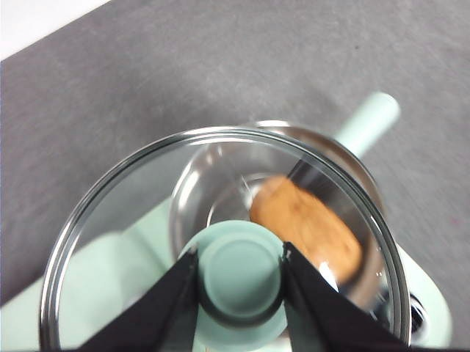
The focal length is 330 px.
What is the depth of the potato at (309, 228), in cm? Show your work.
Actual span ~ 6.5 cm
Opposite edges: (257, 188), (359, 267)
Span in the image = sqrt((359 - 257)**2 + (267 - 188)**2) = 129 px
Depth = focal length * actual span / span in the image = 330 * 6.5 / 129 = 16.6 cm
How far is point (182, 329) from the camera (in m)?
0.096
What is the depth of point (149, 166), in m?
0.164
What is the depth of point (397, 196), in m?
0.394
